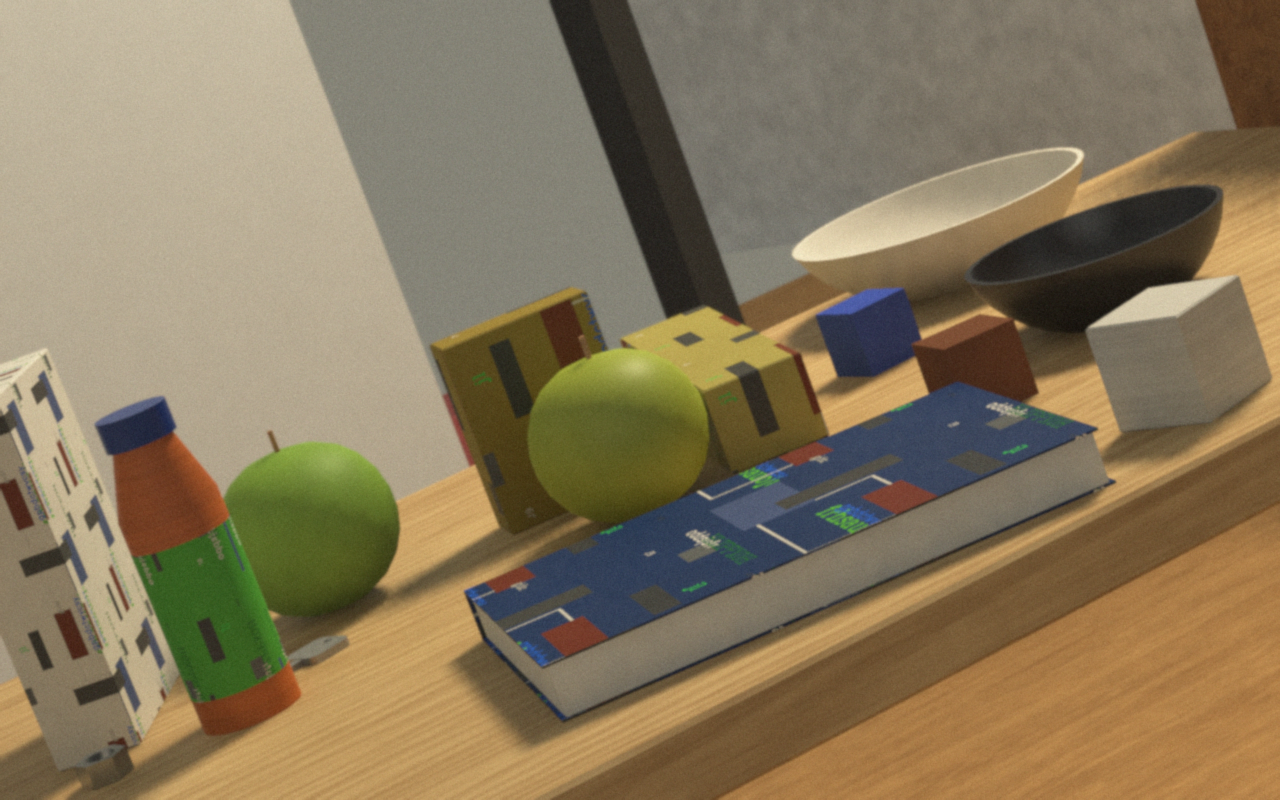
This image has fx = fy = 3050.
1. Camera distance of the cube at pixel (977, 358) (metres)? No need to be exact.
1.3 m
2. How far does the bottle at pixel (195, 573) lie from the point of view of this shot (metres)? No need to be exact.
1.2 m
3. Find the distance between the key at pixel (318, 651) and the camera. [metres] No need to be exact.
1.3 m
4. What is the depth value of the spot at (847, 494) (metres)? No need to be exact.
1.1 m
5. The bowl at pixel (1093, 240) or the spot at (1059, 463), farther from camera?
the bowl at pixel (1093, 240)
